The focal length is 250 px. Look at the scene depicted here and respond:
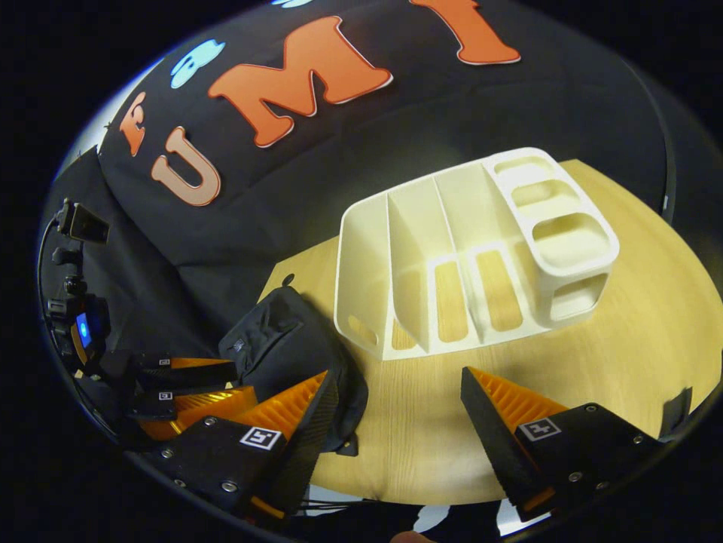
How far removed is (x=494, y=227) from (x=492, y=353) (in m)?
0.246

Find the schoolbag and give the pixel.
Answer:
(289, 347)

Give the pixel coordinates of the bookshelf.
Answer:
(470, 256)

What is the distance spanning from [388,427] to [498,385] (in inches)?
9.24

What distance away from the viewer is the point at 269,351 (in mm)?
421

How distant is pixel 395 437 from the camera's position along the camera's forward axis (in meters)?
0.245

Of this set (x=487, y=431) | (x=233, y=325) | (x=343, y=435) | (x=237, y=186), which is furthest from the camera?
(x=233, y=325)

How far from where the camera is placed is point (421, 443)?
0.723 ft

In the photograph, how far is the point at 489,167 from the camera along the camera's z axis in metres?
0.281

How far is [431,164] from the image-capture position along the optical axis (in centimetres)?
50.4

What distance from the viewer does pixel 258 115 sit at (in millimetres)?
397

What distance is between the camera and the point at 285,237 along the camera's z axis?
30.15 inches

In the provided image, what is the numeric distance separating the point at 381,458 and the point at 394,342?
209mm

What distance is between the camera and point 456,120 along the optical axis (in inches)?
15.33

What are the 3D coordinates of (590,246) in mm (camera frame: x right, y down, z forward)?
(224, -32, 158)

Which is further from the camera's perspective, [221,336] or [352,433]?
[221,336]

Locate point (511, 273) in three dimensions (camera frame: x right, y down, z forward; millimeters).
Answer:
(238, 2, 331)

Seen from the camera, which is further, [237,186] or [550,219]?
[237,186]

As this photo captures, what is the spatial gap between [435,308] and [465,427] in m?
0.214
